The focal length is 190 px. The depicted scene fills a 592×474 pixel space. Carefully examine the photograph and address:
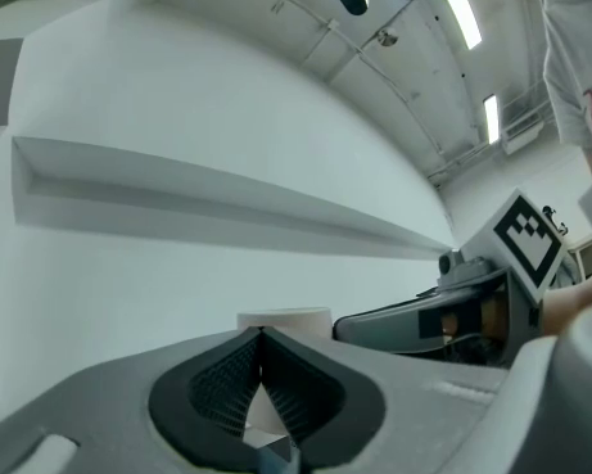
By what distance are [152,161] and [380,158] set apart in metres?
1.678

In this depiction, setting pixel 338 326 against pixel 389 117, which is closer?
pixel 338 326

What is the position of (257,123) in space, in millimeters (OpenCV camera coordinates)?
(-133, -423, 647)

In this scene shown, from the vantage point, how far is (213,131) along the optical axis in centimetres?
49.7

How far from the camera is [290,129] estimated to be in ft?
2.572

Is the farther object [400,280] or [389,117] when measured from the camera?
[389,117]

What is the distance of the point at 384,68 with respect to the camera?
6.024ft

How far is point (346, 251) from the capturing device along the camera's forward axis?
0.975m

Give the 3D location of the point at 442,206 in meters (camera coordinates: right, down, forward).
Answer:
(3.093, -0.618, 3.661)

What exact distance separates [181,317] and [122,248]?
239 millimetres

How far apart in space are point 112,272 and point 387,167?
1.885 metres

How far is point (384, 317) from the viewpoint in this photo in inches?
5.06

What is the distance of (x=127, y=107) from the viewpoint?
0.337 metres

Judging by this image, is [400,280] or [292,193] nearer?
[292,193]

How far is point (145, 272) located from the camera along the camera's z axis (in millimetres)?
398

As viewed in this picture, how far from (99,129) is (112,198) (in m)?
0.196

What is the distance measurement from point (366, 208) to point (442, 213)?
3190 mm

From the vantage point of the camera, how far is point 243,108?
2.086ft

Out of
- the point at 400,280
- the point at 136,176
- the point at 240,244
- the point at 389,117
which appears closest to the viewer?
the point at 136,176

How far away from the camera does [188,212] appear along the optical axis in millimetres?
529

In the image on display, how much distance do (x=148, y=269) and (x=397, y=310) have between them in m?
0.528

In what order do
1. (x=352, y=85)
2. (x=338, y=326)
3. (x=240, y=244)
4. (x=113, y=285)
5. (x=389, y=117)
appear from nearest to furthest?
(x=338, y=326)
(x=113, y=285)
(x=240, y=244)
(x=352, y=85)
(x=389, y=117)

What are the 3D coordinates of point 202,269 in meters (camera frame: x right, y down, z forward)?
(-0.263, 0.093, 0.502)
